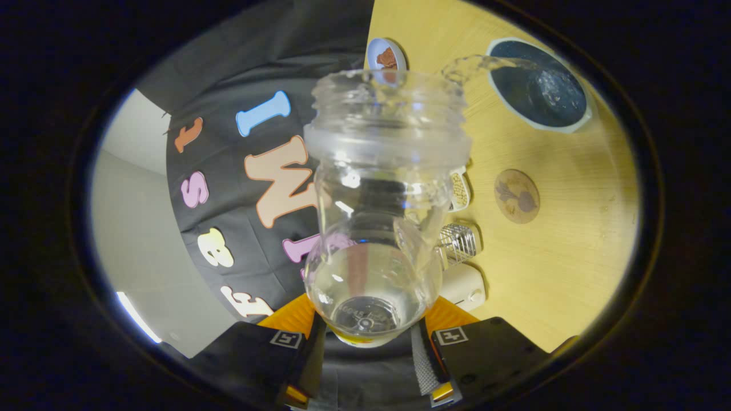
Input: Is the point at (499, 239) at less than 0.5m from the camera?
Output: Yep.
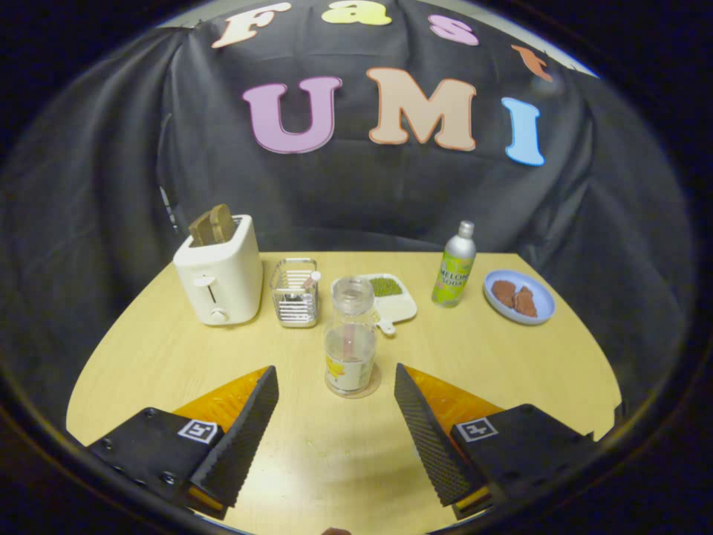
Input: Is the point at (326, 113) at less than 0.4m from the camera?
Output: Nope.
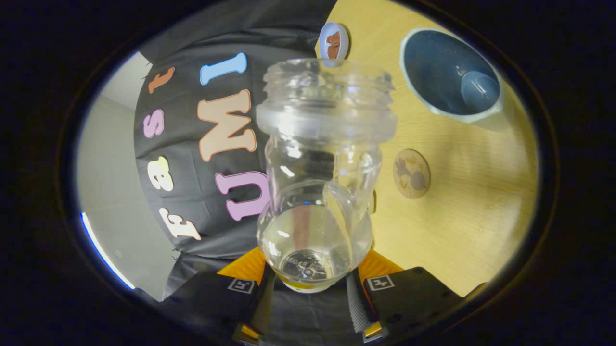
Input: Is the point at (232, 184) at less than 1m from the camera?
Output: Yep.
